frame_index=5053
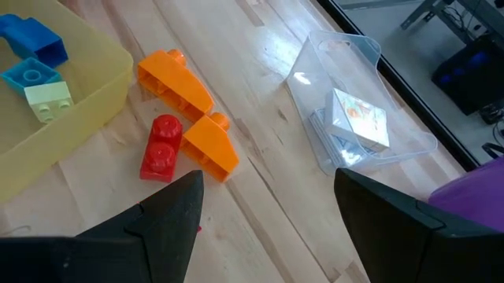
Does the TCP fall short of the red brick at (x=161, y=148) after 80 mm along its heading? Yep
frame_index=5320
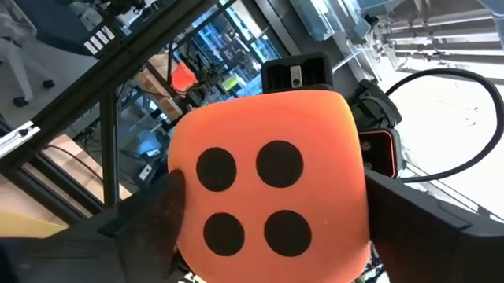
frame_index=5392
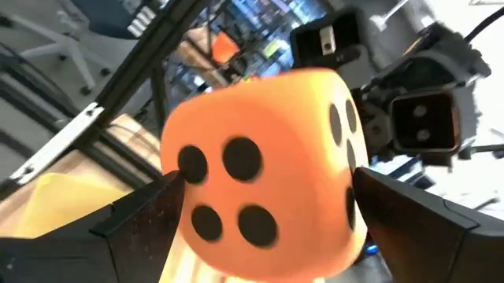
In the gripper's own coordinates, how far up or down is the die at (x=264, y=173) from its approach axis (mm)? Up 6 mm
